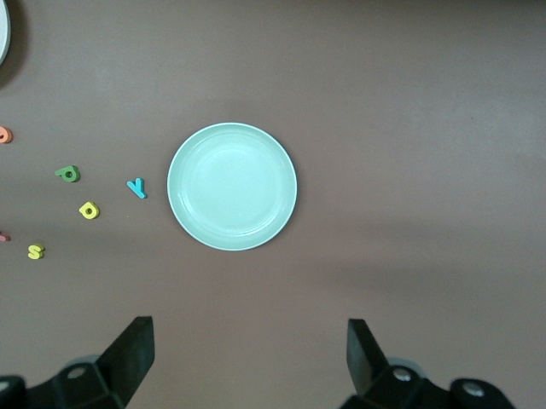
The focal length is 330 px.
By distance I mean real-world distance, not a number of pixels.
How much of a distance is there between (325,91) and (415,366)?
1.656 ft

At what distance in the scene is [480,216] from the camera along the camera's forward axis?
0.536 metres

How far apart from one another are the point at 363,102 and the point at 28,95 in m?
0.520

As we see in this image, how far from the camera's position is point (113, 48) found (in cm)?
49.5

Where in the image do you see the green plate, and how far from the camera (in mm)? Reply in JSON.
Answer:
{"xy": [232, 186], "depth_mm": 525}

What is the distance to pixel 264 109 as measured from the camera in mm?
509

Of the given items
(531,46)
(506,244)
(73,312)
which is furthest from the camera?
(73,312)

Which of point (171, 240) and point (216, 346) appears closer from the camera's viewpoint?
point (171, 240)

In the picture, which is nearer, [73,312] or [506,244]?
[506,244]

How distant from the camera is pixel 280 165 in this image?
509 mm

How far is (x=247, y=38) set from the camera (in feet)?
1.608

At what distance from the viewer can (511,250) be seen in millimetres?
546

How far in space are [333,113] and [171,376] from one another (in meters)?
0.543

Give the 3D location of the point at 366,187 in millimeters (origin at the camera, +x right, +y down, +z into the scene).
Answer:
(146, -29, 530)

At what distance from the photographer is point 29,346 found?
0.595m

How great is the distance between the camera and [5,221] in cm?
54.9

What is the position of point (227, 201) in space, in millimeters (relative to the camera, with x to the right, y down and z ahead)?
(-77, -7, 530)

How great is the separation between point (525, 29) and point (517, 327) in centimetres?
48.5
